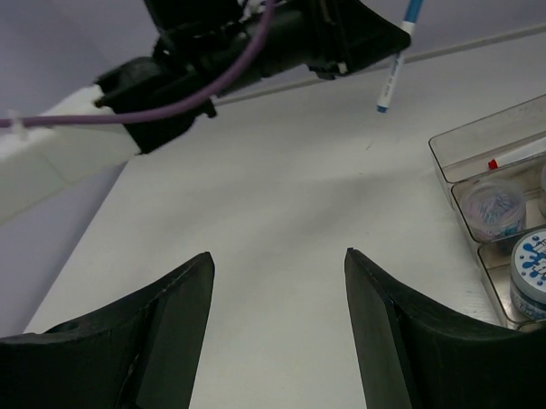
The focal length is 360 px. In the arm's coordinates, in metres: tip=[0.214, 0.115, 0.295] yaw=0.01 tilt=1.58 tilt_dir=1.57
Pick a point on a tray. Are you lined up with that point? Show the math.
Tray: pixel (463, 151)
Going straight down, the gripper lands at: (419, 400)
Gap right in the image ≈ 0.125 m
Gap up in the image ≈ 0.268 m
Image right, in the arm's axes = (cos(yaw), sin(yaw)) = (cos(0.01), sin(0.01)) = (1.000, 0.010)
Image up, in the arm's axes = (-sin(yaw), cos(yaw)) = (-0.010, 1.000)
Move = gap right * image right + gap up * image up = 0.125 * (1.000, 0.010) + 0.268 * (-0.010, 1.000) = (0.122, 0.269) m
New position = tip + move = (0.214, 0.115) + (0.122, 0.269) = (0.336, 0.384) m
Length of the move = sqrt(0.122^2 + 0.269^2) = 0.295 m
Lined up (within 0.02 m)? 0.295 >= 0.02, so no
